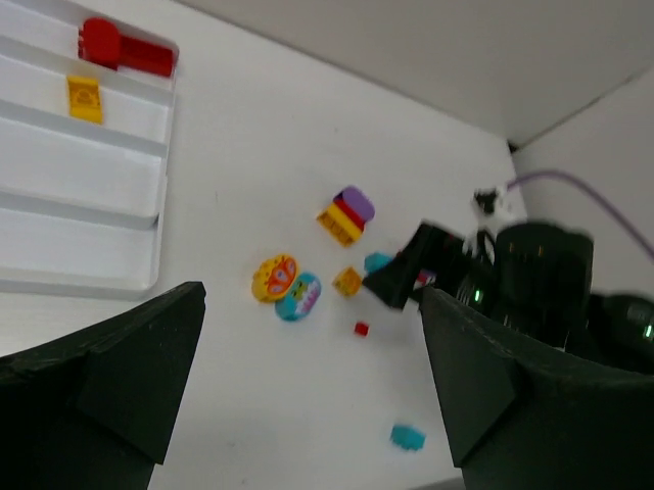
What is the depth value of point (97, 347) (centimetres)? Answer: About 8 centimetres
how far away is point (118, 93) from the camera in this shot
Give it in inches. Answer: About 19 inches
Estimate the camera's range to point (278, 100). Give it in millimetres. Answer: About 632 millimetres
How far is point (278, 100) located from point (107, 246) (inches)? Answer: About 14 inches
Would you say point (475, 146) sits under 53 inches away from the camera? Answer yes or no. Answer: Yes
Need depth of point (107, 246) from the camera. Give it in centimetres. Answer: About 42 centimetres
